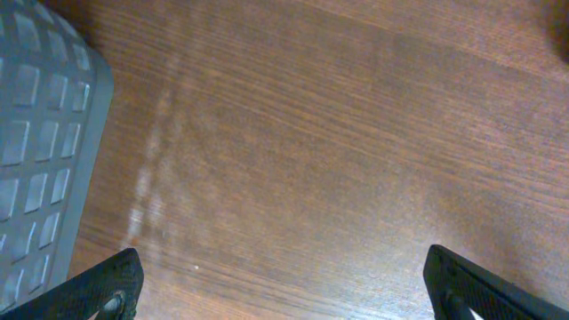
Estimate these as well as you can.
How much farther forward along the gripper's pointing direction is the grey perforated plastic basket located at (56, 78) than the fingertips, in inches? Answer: 4.6 in.
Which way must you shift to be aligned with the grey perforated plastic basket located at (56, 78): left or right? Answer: Left.
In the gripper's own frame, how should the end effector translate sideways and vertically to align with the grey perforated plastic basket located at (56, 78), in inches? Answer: Left 5.8 in and up 1.5 in.
